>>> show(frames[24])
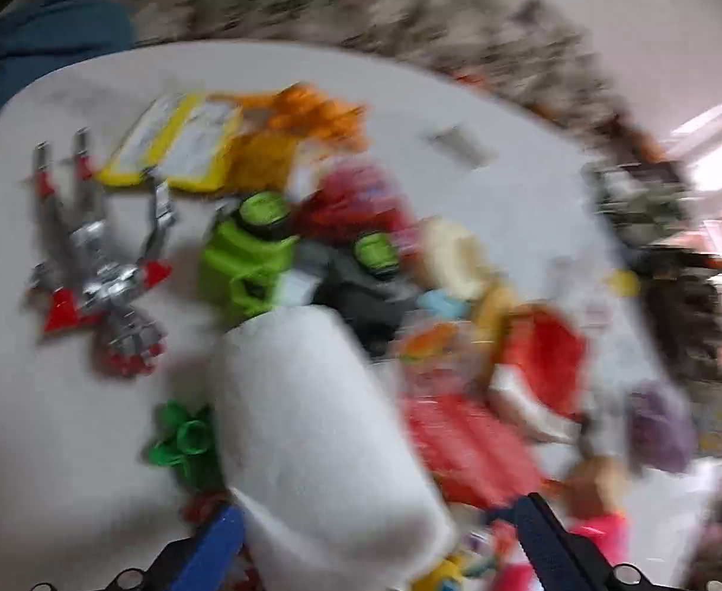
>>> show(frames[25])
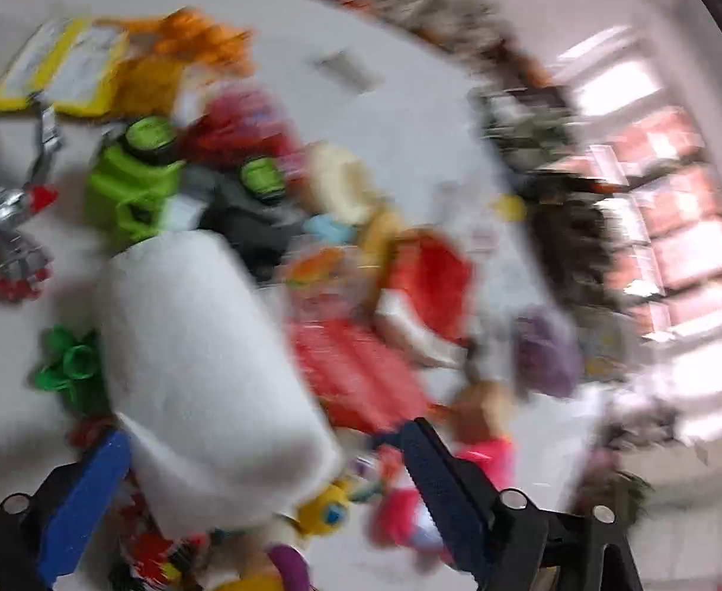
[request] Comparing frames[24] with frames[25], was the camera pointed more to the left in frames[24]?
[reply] yes
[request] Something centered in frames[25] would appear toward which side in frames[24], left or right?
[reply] right
